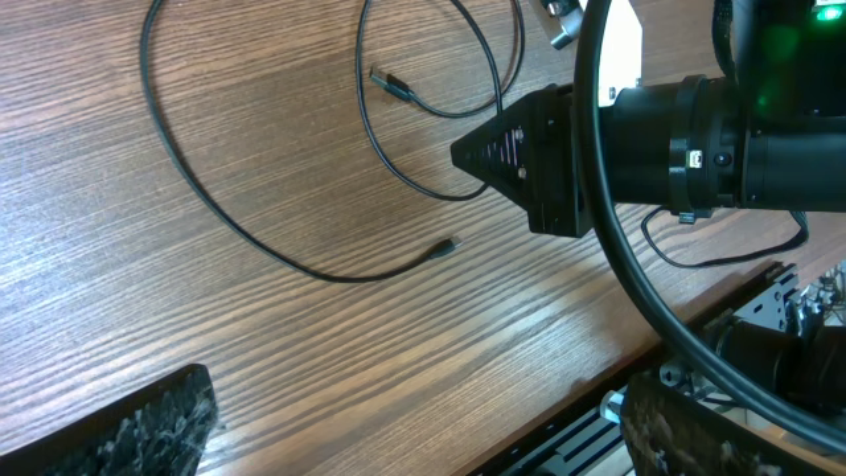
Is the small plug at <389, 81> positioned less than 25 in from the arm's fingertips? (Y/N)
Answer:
Y
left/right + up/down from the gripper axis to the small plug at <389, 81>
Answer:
1.0 in left / 1.5 in up
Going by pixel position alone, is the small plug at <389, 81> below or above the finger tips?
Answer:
above
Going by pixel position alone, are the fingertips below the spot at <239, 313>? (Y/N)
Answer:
Y
